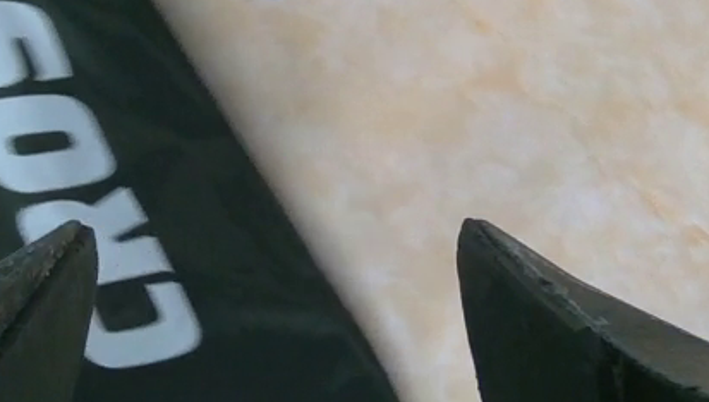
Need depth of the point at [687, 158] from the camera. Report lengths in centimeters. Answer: 44.1 cm.
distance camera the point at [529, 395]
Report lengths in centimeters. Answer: 11.2 cm.
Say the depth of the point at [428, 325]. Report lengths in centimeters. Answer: 42.5 cm.
